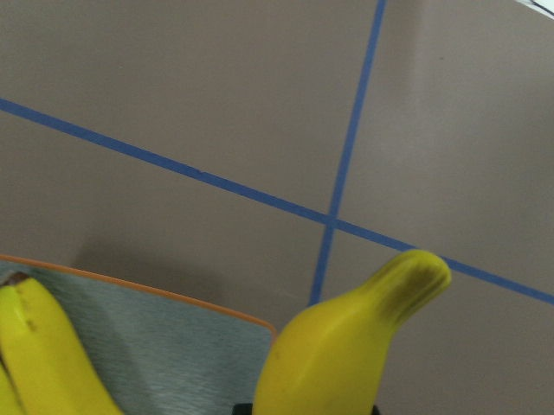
Compare the spot at pixel x=76, y=131 with the spot at pixel x=456, y=255: which one is closer to the camera?
Answer: The spot at pixel x=76, y=131
How far is the spot at pixel x=102, y=207 from me, looking through this camera?
Answer: 345 mm
The spot at pixel x=330, y=290 — depth?
Answer: 379 mm
how far away is the spot at pixel x=99, y=111 from the camera in this shot
Answer: 364 mm
what is distance of the spot at pixel x=40, y=114 to the camera
Answer: 350 mm
Please tell me the depth of the spot at pixel x=283, y=253 as seen from the camera.
Answer: 376 mm
what's the real distance the spot at pixel x=102, y=207 to the spot at pixel x=40, y=114
Answer: 99 mm
